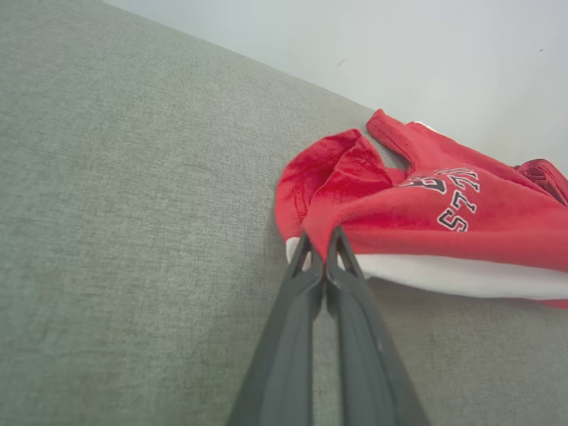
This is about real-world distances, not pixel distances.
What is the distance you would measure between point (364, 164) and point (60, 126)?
6.67 inches

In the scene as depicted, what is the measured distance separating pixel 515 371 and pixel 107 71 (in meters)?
0.34

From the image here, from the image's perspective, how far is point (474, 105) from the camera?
0.62m

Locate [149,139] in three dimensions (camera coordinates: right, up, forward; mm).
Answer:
(-76, 42, 172)

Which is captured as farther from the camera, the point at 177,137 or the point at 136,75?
the point at 136,75

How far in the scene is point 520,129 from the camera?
674 mm

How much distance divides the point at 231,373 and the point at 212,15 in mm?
537

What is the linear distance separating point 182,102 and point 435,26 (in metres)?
0.53

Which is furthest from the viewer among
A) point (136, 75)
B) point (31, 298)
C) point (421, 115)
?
point (421, 115)

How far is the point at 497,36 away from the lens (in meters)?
0.52

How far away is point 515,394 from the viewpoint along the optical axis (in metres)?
0.16

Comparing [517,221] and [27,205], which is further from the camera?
[517,221]

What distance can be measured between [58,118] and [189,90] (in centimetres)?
9.0

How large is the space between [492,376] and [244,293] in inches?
6.39

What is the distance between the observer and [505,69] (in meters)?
0.57

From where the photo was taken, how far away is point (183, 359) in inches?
4.33

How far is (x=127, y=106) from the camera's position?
0.605 ft

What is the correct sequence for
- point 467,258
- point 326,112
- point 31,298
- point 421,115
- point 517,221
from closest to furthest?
point 31,298, point 467,258, point 517,221, point 326,112, point 421,115

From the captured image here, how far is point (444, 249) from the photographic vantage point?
12.4cm

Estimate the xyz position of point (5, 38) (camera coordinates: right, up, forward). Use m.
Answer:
(-0.177, 0.111, 0.189)

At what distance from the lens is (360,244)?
0.12 m

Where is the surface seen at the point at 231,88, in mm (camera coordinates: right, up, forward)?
(-44, 105, 251)
